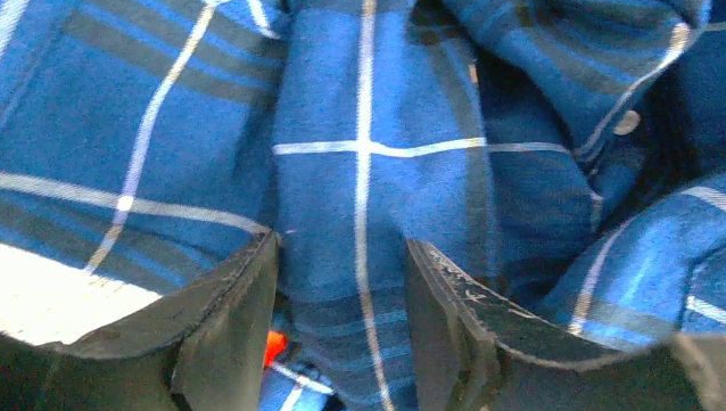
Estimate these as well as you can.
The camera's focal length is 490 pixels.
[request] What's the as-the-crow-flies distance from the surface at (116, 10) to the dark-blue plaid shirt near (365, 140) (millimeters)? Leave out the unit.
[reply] 72
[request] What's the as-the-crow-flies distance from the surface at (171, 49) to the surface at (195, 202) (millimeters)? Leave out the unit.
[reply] 44
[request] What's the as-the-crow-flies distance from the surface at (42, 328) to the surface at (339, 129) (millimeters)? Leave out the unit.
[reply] 97
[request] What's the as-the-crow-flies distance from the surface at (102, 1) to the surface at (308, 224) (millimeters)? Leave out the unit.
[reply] 77
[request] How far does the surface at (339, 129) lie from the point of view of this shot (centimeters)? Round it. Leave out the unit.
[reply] 14
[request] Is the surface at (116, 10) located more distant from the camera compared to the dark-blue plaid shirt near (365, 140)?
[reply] No
